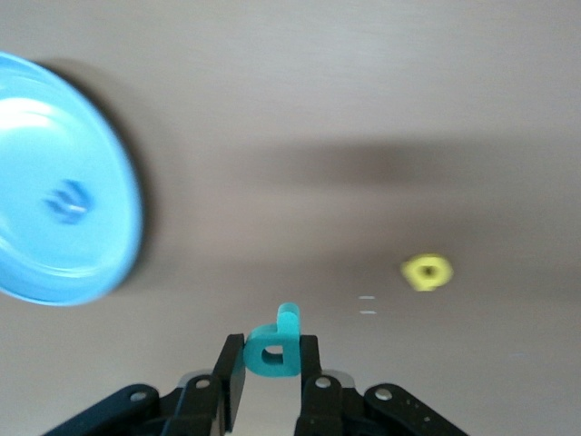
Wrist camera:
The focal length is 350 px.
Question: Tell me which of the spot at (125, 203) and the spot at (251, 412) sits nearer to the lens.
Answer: The spot at (125, 203)

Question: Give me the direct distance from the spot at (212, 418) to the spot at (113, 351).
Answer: 11.8 in

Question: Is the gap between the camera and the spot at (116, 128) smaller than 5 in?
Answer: No

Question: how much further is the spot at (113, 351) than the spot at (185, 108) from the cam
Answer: 3.6 in

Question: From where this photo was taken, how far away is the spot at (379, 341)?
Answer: 11.3 in

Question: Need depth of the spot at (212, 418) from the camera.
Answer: 3.7 in

